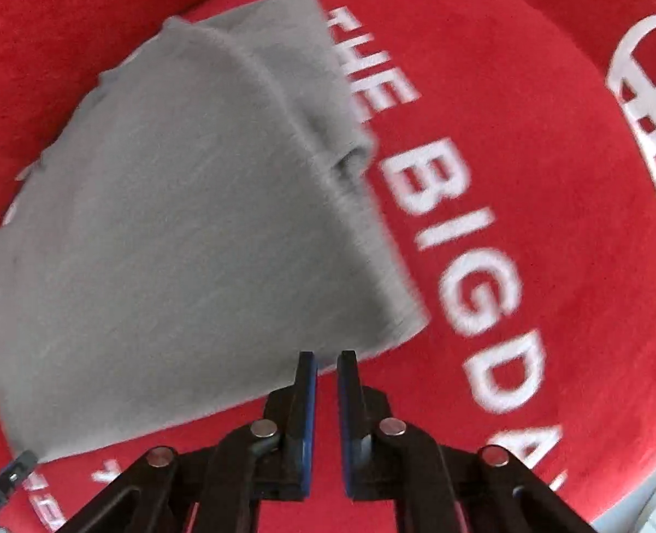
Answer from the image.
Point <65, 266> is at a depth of 17 centimeters.
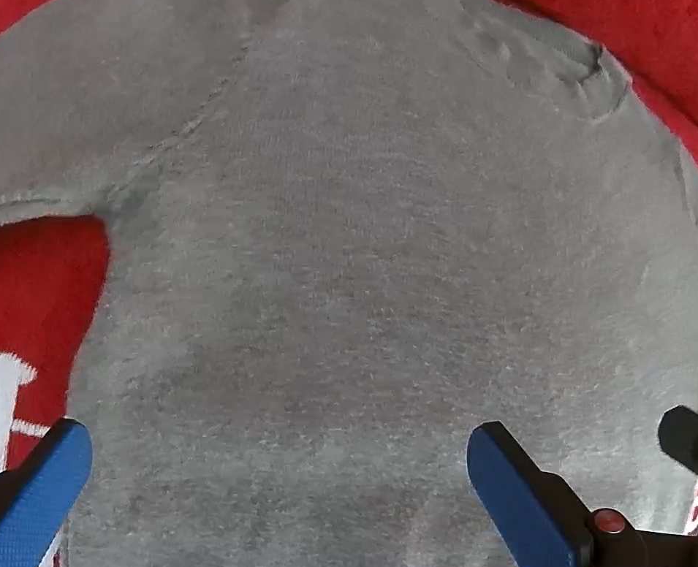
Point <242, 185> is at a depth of 16 centimeters.
